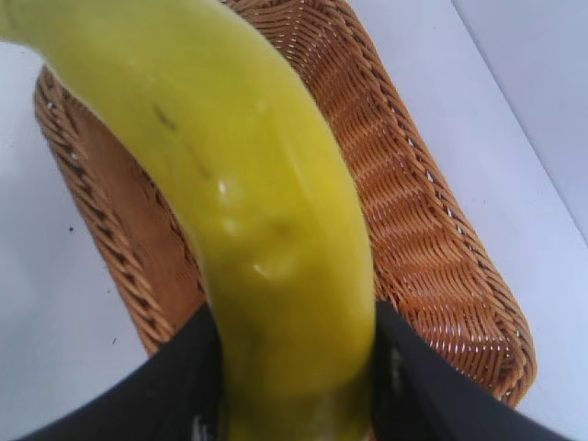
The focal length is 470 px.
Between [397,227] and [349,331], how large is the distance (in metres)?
0.23

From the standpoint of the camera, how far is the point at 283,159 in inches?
3.11

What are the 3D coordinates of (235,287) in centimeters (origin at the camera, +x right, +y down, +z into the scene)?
(-1.1, 1.3, 8.3)

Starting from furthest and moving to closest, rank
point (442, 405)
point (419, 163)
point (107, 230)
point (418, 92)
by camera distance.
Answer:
point (418, 92) > point (419, 163) > point (107, 230) > point (442, 405)

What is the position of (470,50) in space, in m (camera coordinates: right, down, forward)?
(0.148, -0.137, 0.406)

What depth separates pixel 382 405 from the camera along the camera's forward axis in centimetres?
10.0

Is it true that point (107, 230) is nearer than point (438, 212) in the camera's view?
Yes

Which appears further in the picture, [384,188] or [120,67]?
[384,188]

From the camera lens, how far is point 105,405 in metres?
0.07

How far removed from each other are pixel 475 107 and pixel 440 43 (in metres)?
0.06

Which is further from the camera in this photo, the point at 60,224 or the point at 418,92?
the point at 418,92

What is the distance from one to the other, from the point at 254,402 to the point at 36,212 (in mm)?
248

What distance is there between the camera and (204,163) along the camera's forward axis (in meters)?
0.08

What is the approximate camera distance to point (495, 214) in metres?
0.39

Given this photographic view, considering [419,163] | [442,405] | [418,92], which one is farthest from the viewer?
[418,92]

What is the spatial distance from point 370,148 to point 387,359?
0.719 ft

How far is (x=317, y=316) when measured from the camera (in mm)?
84

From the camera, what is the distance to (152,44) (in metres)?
0.08

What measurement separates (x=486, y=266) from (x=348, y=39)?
16.0cm

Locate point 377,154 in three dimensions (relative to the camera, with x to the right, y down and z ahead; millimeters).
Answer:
(51, -35, 300)

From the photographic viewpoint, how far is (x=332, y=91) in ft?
1.03

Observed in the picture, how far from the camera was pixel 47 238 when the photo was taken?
0.936ft

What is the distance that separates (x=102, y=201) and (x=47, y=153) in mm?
110
